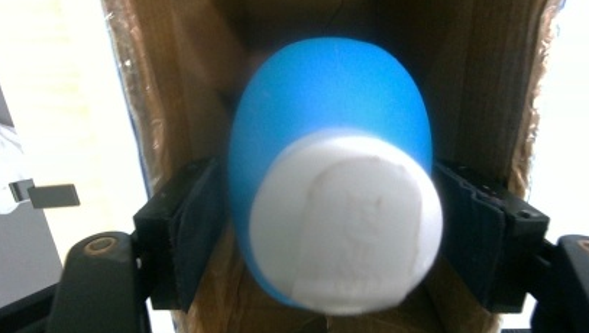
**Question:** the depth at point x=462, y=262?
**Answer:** around 8.0 centimeters

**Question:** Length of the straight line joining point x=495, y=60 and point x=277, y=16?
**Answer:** around 16.2 centimeters

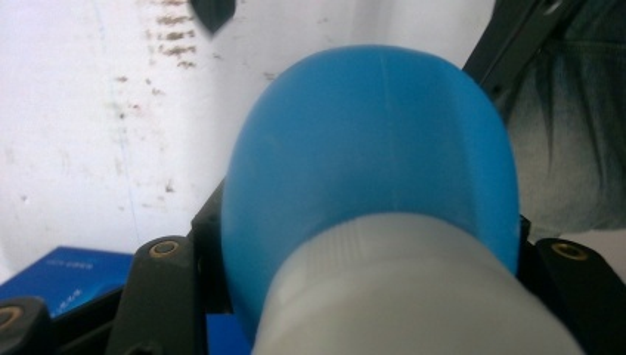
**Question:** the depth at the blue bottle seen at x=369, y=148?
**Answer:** around 7.7 centimeters

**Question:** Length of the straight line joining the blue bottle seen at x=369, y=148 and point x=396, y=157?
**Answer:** around 0.7 centimeters

